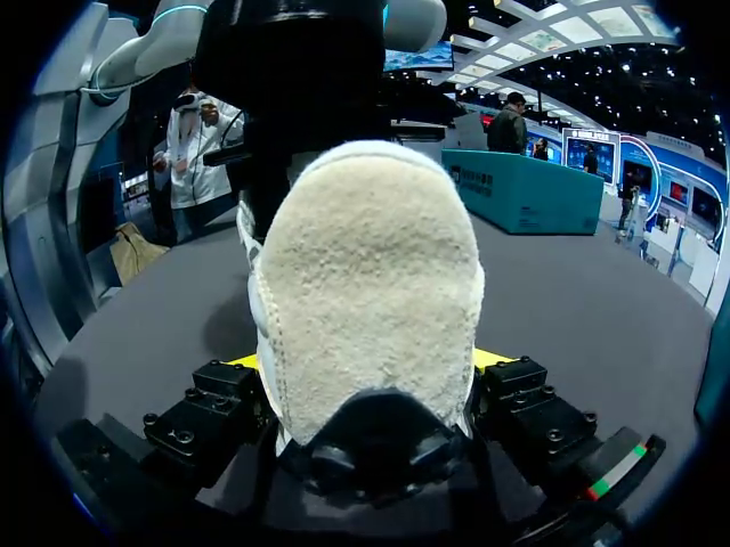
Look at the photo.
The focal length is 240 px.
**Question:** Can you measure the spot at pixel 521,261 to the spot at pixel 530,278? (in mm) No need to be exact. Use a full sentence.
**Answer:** The segment joining the spot at pixel 521,261 and the spot at pixel 530,278 has a length of 49 millimeters.

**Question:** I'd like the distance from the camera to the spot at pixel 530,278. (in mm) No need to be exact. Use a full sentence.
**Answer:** Looking through the camera, the spot at pixel 530,278 is about 235 millimeters away.

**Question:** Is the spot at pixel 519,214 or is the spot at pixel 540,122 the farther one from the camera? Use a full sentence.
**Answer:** Of the two, the spot at pixel 519,214 and the spot at pixel 540,122, the farther is the spot at pixel 540,122.

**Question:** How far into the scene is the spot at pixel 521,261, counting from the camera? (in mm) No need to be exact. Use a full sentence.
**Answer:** From where the picture was taken, the spot at pixel 521,261 is about 276 millimeters away.

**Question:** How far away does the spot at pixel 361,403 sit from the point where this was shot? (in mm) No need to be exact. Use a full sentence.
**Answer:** Seen from the camera, the spot at pixel 361,403 lies at a depth of 54 millimeters.

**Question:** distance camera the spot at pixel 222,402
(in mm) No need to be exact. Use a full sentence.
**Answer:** From the lens, the spot at pixel 222,402 is about 55 millimeters away.

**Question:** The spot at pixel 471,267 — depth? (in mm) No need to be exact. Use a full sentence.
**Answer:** The estimated depth of the spot at pixel 471,267 from the camera is 62 millimeters.

